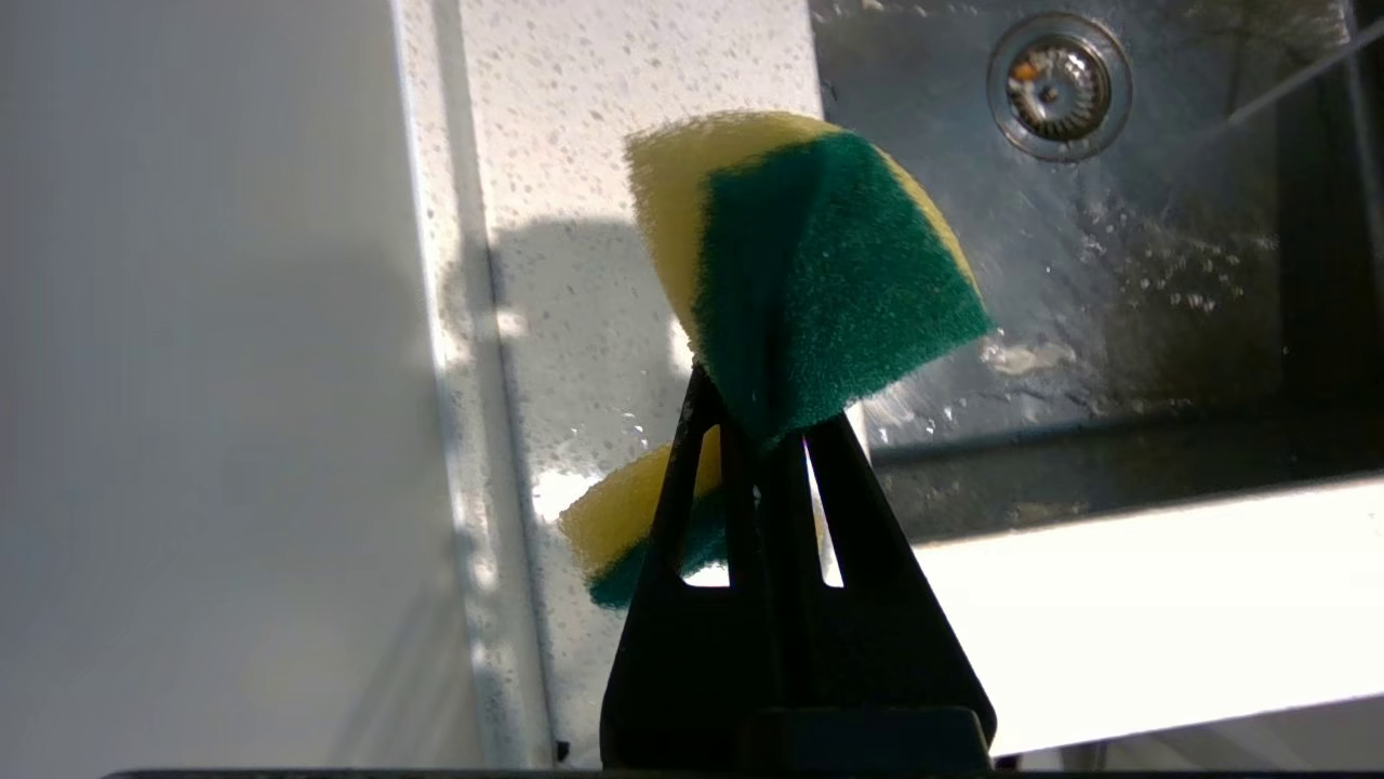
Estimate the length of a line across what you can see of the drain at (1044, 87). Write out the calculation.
Physical span ≈ 12.0 cm
Endpoints: (989, 87), (1131, 87)
Span in pixels = 1131 - 989 = 142 px
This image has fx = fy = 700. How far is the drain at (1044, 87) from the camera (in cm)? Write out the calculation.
Depth = focal length × physical span / span in pixels = 700 × 12.0 / 142 = 59.2 cm
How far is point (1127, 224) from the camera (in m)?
0.56
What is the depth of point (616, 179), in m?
0.31
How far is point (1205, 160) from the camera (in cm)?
56.4
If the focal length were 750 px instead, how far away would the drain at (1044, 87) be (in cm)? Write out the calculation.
Depth = focal length × physical span / span in pixels = 750 × 12.0 / 142 = 63.4 cm
